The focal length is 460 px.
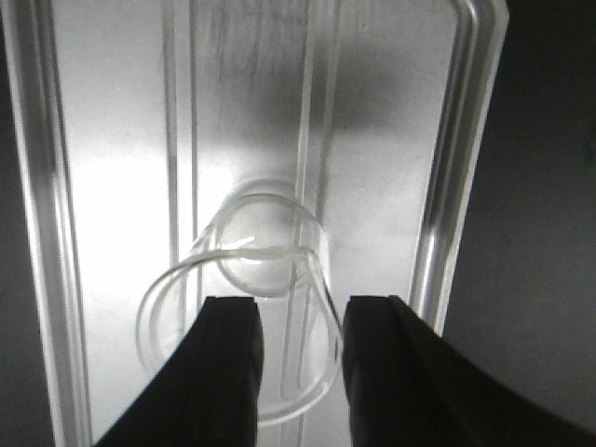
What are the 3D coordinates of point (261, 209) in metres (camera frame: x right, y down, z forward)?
(-0.013, 0.000, 0.168)

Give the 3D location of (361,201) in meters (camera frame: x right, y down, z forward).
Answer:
(0.024, -0.003, 0.166)

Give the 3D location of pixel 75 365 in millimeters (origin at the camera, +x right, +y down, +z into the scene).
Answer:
(-89, 63, 188)

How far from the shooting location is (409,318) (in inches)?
3.81

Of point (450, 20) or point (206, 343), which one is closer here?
point (206, 343)

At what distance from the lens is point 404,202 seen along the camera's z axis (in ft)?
0.541

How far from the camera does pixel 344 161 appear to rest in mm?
162

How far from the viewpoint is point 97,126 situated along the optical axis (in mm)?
160

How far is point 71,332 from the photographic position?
18.3 centimetres

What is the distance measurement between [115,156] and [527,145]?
0.143 meters

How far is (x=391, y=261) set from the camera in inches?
6.75

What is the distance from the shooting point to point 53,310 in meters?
0.180

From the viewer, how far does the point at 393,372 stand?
82 mm

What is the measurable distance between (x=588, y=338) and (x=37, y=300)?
0.213 m

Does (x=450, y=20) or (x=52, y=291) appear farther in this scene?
(x=52, y=291)

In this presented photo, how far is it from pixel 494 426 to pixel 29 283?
18.1 cm

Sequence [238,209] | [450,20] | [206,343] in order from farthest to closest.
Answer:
1. [238,209]
2. [450,20]
3. [206,343]

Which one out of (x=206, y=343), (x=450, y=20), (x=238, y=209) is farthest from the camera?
(x=238, y=209)

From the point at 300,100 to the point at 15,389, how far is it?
17.6 cm

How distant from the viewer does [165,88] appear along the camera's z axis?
6.16 inches

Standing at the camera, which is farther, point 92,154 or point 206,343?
point 92,154

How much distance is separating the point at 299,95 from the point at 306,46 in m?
0.016
